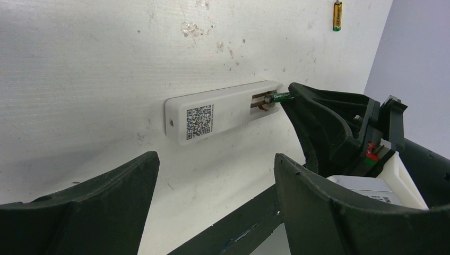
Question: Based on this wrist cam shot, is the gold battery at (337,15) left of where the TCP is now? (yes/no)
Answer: No.

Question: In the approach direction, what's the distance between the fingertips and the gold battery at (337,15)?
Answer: 28.1 centimeters.

